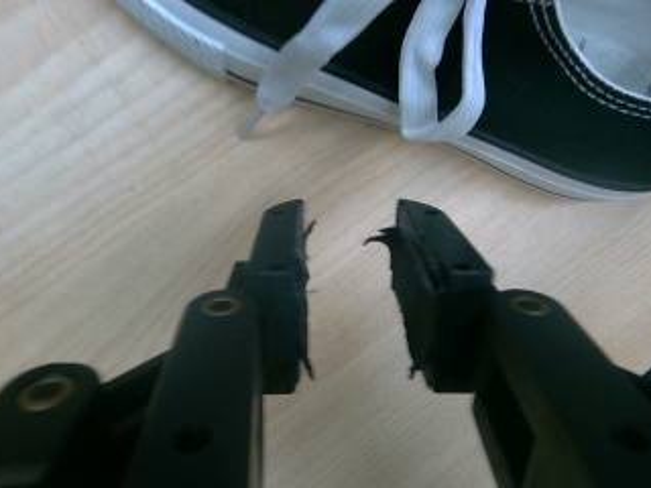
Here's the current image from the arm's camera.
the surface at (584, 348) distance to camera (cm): 7
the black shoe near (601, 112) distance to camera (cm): 13
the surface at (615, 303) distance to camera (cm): 18
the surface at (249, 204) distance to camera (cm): 17
